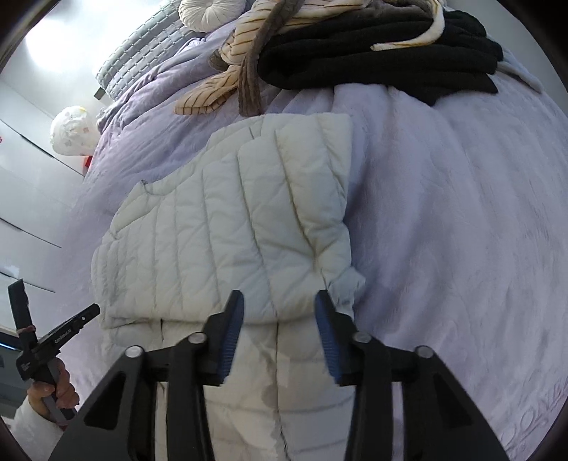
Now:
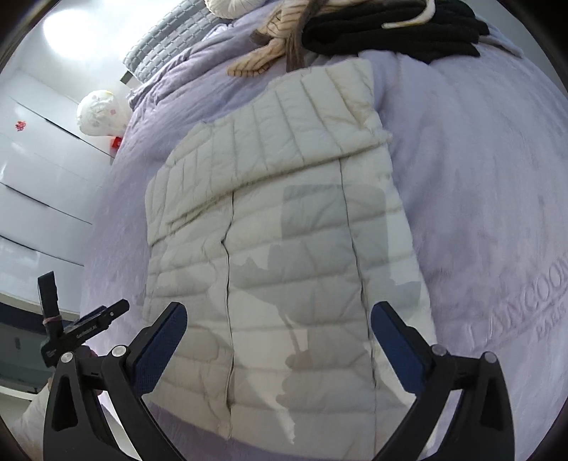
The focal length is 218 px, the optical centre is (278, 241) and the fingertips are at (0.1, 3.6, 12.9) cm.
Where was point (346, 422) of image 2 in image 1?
out of view
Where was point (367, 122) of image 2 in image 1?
[327, 255]
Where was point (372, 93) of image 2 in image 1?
[345, 185]
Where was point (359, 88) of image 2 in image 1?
[321, 188]
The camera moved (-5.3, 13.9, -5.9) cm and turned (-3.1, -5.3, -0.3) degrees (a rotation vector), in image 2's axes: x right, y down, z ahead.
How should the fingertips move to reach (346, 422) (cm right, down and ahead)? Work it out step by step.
Match in image 1: out of view, so can't triangulate
Estimated depth ≈ 12.9 cm
Right of the camera ≈ 5.7 cm
Down from the camera ≈ 15.2 cm
From the fingertips = (right, down, depth) - fingertips = (5.7, 15.2, 12.9) - (0.1, 3.6, 12.9) = (5.6, 11.6, 0.0) cm
Between the fingers? no
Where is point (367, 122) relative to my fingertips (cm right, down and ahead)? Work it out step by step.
Match in image 1: (327, 255)
Lens distortion: too large to triangulate
Estimated depth ≈ 20.6 cm
Right of the camera ≈ 10.1 cm
Down from the camera ≈ -13.6 cm
From the fingertips = (right, down, depth) - fingertips = (10.1, -13.6, 20.6) - (0.1, 3.6, 12.9) = (10.0, -17.2, 7.7) cm
Between the fingers? no
